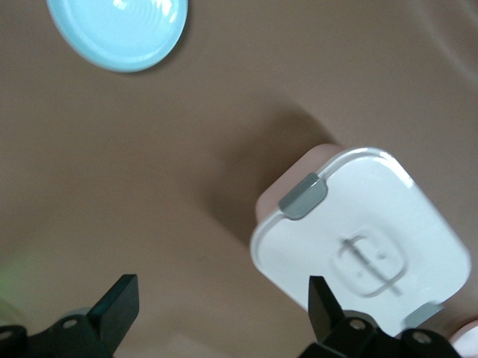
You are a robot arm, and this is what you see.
where's the blue plate near (119, 30) from the tool tip, lateral vertical and depth
Measure in cm. Round it.

left by 17 cm / up by 26 cm / forward by 28 cm

